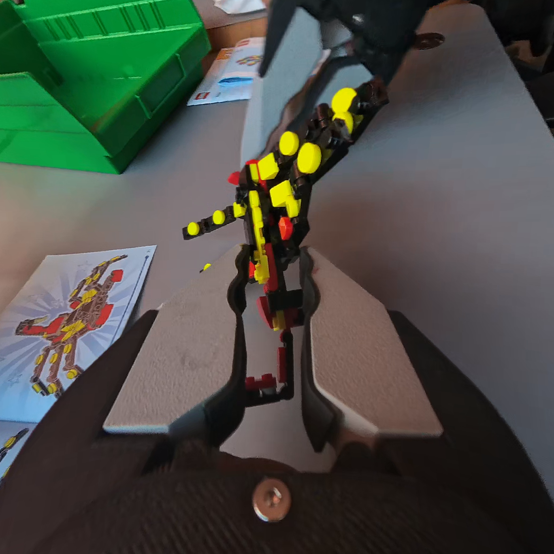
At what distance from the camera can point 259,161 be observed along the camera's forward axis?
0.147m

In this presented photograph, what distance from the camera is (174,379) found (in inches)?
2.89

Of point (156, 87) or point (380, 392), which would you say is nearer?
point (380, 392)

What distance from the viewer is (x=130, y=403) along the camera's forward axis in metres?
0.068

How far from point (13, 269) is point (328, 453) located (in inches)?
11.57

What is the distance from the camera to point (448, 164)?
234mm

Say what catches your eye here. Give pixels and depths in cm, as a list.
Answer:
- flat grey table (471, 268): 18.6 cm
- open picture booklet (61, 329): 21.5 cm
- big green plastic bin (52, 75): 47.3 cm

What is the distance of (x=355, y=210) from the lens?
0.749 feet

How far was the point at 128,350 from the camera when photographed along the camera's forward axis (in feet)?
0.264

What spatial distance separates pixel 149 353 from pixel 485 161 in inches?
10.00

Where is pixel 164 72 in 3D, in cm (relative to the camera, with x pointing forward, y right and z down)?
(32.0, -11.4, -20.6)

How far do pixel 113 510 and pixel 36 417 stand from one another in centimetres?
18.5

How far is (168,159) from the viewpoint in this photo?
0.316 metres

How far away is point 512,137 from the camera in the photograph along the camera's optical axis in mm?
235

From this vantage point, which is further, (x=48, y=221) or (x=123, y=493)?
(x=48, y=221)

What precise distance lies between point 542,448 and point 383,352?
4.47 inches

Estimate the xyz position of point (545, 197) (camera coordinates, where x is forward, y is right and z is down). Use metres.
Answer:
(0.201, 0.168, -0.050)
